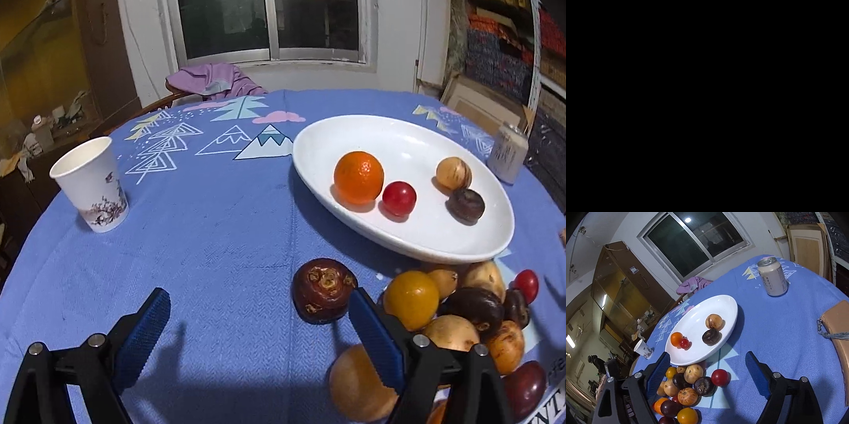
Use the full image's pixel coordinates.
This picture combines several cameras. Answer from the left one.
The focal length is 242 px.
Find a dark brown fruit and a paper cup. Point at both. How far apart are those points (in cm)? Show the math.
Dark brown fruit: pixel (323, 290), depth ≈ 13.8 cm
Paper cup: pixel (92, 184), depth ≈ 18.2 cm
Gap across the image ≈ 20.7 cm
Depth gap = 18.2 − 13.8 = 4.4 cm
Total distance = √(gap across the image² + depth gap²) = √(20.7² + 4.4²) = 21.2 cm
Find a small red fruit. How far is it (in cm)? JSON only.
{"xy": [399, 198], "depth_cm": 17.2}
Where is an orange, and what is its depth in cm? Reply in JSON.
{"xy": [359, 177], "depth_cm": 17.4}
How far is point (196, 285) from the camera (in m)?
0.170
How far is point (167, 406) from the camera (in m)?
0.107
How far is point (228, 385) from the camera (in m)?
0.118
